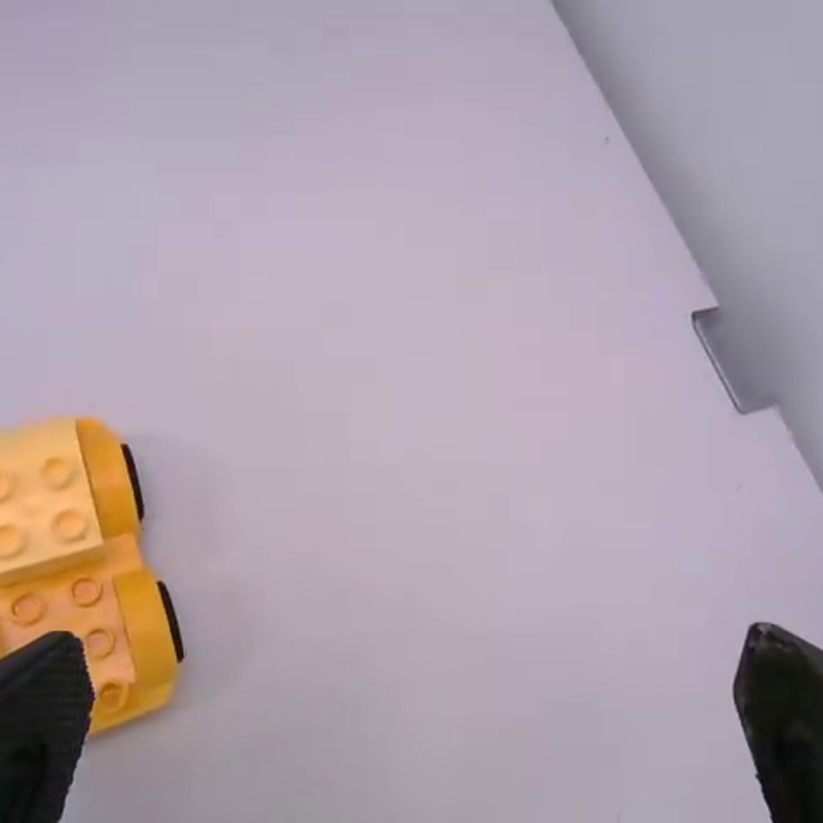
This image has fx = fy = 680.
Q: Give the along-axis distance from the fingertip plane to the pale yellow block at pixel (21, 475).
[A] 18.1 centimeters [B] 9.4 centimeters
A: [B]
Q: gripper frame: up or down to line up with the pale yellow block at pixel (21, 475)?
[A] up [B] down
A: [B]
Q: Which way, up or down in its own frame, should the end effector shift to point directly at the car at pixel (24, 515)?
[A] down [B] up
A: [A]
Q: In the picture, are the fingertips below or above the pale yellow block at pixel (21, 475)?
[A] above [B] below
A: [B]
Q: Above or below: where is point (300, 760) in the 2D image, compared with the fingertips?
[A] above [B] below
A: [B]
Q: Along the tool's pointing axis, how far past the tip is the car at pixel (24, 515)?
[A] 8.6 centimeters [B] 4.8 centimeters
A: [A]
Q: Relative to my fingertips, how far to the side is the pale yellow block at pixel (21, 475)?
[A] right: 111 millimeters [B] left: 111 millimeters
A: [B]
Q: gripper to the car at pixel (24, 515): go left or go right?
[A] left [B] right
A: [A]
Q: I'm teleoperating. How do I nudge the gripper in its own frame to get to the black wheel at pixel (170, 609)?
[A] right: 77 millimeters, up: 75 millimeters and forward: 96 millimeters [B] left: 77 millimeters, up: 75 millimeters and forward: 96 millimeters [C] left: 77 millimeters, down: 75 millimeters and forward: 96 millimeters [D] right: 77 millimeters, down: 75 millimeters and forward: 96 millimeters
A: [C]
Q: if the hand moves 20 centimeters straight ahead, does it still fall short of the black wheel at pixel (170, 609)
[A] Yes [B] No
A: [B]
